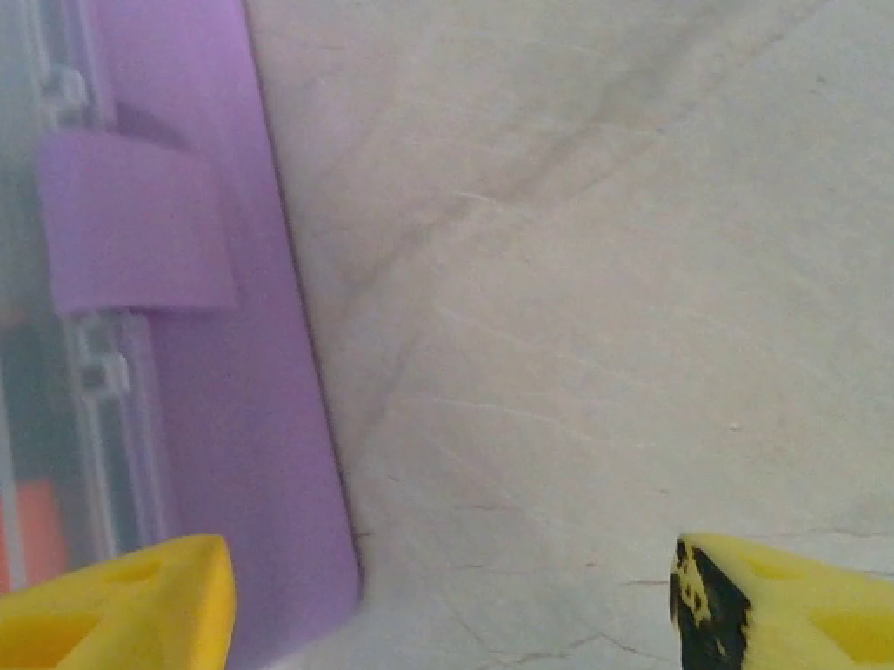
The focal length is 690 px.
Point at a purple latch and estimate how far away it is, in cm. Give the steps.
Pixel: (134, 223)
Edges: (44, 222), (223, 219)
Size in pixels = sqrt((223 - 44)^2 + (222 - 219)^2) = 179 px
Real size: about 5.1 cm
Distance from the camera = focal length * real size / size in pixels = 690 * 5.1 / 179 = 19.7 cm
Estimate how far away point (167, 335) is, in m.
0.18
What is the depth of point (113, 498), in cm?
16.4
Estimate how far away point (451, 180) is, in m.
0.20
